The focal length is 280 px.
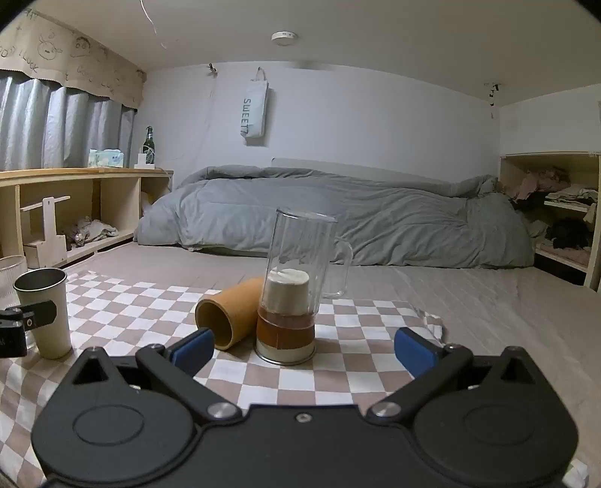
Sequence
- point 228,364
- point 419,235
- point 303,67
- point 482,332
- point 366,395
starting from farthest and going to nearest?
point 303,67, point 419,235, point 482,332, point 228,364, point 366,395

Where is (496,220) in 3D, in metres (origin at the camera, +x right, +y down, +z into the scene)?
(0.964, -0.212, 1.186)

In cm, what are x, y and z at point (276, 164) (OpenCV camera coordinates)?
(-16.3, -50.4, 139.8)

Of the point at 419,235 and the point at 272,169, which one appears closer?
the point at 419,235

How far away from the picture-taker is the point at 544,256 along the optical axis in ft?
3.57

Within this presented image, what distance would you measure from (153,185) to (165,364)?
1578 mm

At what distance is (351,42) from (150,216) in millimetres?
1190

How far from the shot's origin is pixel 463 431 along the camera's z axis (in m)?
0.04

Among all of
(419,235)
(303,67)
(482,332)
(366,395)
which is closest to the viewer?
(366,395)

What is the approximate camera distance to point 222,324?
1.210ft

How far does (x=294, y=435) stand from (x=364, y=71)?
1.66 metres

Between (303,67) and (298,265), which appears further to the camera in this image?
(303,67)

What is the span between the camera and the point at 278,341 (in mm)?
325

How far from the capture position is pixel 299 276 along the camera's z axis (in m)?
0.32

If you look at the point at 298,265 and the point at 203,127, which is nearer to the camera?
the point at 298,265

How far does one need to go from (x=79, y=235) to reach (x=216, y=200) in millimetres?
589

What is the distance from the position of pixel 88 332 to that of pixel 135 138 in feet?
4.87

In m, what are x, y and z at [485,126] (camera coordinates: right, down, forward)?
(1.103, -0.838, 1.335)

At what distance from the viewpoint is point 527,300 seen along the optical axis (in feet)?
2.40

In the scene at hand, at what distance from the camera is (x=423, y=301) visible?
2.461ft

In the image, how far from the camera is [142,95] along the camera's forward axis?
1.26m

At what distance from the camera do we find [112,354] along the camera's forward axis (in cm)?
28.4

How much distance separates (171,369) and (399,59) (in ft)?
5.08
